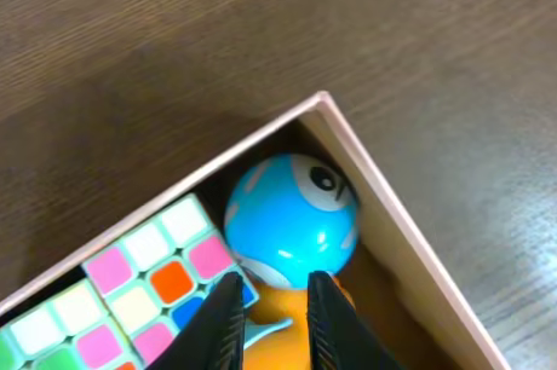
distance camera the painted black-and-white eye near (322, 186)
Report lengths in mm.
Approximately 162 millimetres.
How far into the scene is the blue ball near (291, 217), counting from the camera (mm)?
158 millimetres or so.
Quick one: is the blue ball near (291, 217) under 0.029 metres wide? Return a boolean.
False
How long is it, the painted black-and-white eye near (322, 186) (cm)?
I make the painted black-and-white eye near (322, 186) about 2.8 centimetres.
